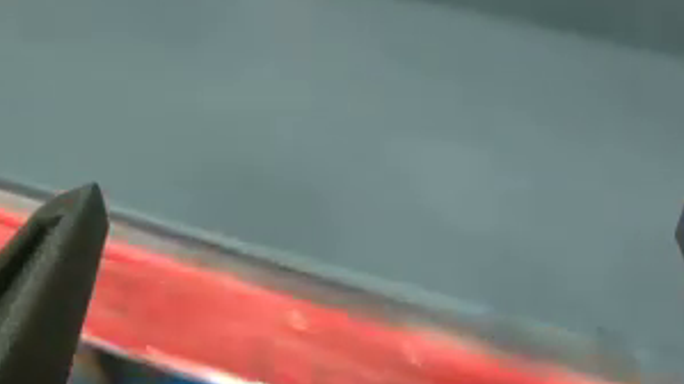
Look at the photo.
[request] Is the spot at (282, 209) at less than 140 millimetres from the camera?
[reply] Nope.
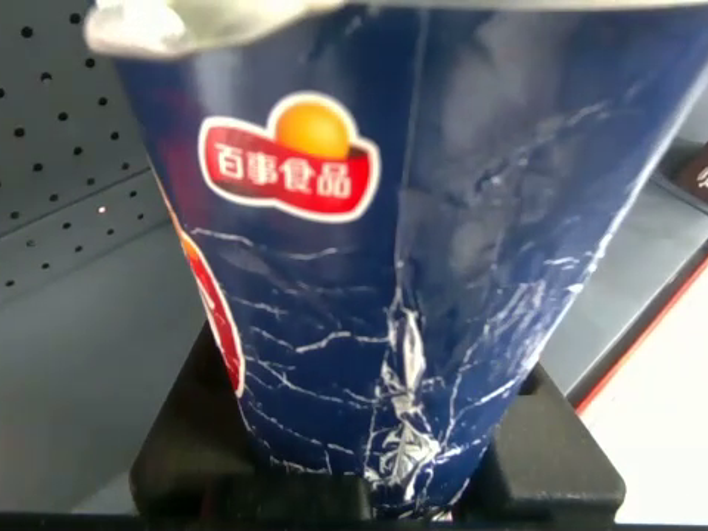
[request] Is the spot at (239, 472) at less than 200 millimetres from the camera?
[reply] Yep.
